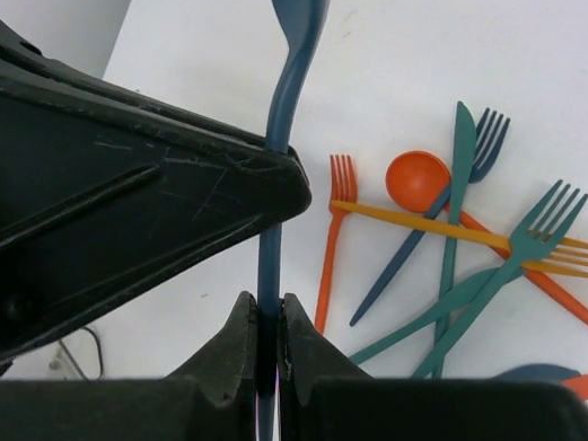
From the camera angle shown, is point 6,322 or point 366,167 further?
point 366,167

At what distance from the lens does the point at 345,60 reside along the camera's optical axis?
0.369m

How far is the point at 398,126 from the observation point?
0.334 m

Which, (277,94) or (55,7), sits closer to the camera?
(277,94)

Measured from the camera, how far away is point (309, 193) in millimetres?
108

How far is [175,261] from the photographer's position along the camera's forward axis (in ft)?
0.343

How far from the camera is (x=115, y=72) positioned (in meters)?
0.577

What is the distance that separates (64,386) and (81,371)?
1.902ft

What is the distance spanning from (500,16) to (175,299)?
0.369 metres

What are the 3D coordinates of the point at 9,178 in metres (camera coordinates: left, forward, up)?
(0.063, 0.095, 0.009)

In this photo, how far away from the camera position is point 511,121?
29.0 cm

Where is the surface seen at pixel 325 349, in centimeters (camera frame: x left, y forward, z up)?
(-0.7, 9.4, -2.7)

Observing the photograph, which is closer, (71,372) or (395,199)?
(395,199)

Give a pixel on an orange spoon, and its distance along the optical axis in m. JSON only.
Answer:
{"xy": [415, 181], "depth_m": 0.309}

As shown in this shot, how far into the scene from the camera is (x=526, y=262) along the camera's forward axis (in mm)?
261

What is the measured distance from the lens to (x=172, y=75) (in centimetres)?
50.4

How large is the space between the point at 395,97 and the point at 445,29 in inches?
2.22

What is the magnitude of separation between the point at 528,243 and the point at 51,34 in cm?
65.1
